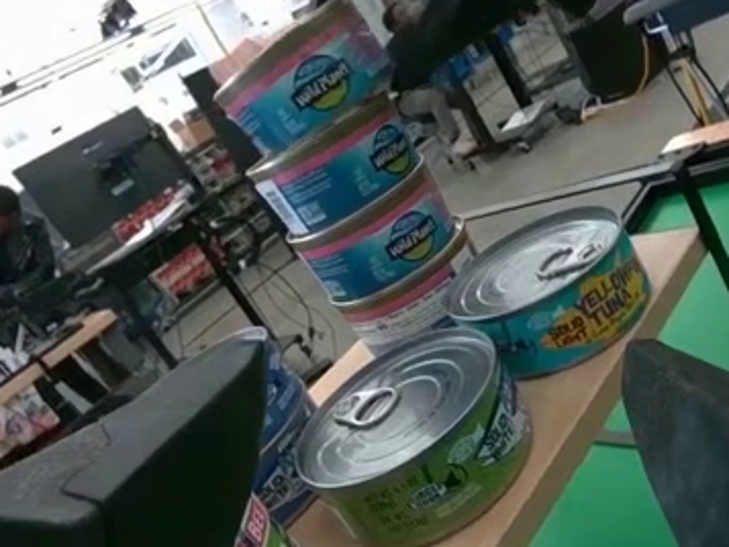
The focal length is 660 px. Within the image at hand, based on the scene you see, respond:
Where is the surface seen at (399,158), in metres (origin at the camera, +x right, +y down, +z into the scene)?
(0.017, -0.056, 0.320)

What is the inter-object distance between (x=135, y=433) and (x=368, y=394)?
198 mm

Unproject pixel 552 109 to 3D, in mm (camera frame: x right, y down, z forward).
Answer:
(1321, -1154, 4558)

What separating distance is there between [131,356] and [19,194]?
90.0cm

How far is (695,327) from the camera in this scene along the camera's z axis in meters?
0.485

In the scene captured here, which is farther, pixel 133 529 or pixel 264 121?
pixel 264 121

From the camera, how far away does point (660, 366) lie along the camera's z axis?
9.3 centimetres

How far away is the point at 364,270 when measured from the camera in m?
0.323

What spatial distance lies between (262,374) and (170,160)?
326.1 centimetres

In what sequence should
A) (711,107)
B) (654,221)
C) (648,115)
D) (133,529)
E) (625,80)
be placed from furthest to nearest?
1. (625,80)
2. (648,115)
3. (711,107)
4. (654,221)
5. (133,529)

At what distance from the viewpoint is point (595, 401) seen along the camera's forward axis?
23.8cm

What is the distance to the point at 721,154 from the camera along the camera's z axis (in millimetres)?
687

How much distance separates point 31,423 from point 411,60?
4298 millimetres

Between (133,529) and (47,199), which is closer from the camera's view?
(133,529)

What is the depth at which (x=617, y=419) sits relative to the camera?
446mm

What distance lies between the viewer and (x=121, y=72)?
15.252ft

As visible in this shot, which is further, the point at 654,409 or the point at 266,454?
the point at 266,454

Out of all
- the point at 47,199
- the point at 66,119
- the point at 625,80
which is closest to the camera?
the point at 47,199

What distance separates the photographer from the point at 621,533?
1.209ft

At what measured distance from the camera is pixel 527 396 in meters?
0.259

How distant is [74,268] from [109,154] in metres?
0.554

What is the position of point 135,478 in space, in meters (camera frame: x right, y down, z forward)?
(-0.022, 0.019, 0.064)

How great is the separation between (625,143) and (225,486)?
3746 mm
